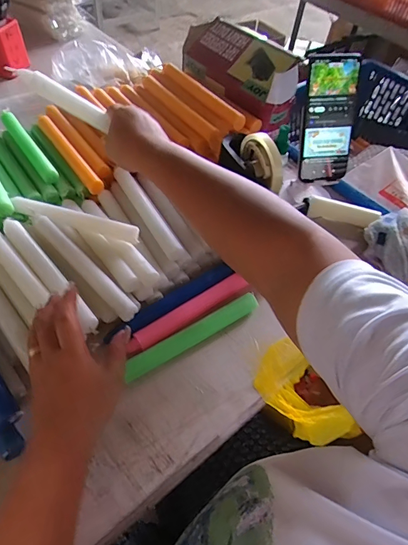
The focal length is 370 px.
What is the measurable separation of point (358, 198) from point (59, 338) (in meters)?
0.522

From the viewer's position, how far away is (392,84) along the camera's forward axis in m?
0.890

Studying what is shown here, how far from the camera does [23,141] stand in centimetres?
58.7

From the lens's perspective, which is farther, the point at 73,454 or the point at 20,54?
the point at 20,54

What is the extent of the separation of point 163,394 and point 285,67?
53.4cm

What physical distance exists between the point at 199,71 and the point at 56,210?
1.333 feet

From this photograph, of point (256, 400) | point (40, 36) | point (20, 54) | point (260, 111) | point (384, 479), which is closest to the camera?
point (384, 479)

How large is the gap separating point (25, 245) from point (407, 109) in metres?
0.920

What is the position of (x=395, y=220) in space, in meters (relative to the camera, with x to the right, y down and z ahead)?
(0.280, -0.075, 0.536)

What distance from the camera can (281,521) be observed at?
0.243 m

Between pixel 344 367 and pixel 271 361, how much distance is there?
18.8cm

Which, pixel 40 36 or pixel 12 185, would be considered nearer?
pixel 12 185

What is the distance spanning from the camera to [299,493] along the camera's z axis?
249 millimetres

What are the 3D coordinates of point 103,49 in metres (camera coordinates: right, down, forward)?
(-0.202, -0.449, 0.740)

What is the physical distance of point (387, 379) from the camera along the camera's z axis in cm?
22.6

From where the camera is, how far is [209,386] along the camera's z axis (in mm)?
417

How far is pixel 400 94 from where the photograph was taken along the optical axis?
2.901 ft

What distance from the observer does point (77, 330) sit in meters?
0.335

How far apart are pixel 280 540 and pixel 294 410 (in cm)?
21.5

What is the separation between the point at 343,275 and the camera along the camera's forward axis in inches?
11.37

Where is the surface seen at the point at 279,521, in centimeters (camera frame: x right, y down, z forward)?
(5.0, 16.5, 24.4)

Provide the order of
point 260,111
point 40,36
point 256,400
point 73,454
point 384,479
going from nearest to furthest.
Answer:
point 384,479 < point 73,454 < point 256,400 < point 260,111 < point 40,36

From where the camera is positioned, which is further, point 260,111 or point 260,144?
point 260,111
